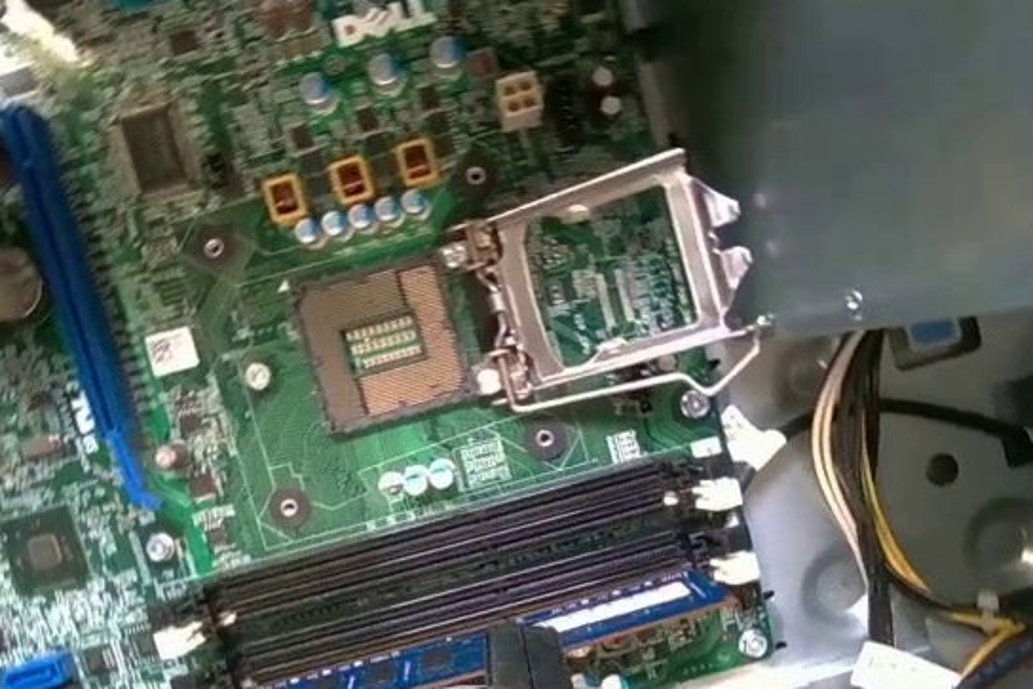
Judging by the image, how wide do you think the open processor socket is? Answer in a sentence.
The physical width of the open processor socket comes out to 3.9 centimeters.

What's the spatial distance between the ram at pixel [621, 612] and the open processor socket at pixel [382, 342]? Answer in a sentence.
The distance from the ram to the open processor socket is 9.7 centimeters.

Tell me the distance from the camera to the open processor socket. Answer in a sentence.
Relative to the camera, the open processor socket sits at a depth of 21.0 centimeters.

